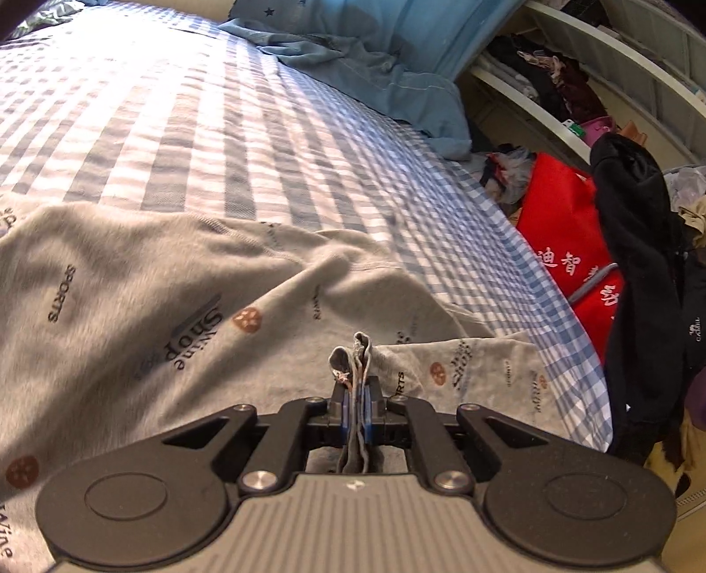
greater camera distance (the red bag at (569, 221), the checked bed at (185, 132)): red bag
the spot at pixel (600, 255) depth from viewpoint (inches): 21.4
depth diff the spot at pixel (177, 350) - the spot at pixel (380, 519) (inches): 3.4
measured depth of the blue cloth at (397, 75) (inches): 39.1
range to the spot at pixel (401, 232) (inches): 15.1
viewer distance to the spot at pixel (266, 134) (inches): 13.8
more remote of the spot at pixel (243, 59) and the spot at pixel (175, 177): spot at pixel (243, 59)
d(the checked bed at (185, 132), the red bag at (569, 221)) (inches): 28.1
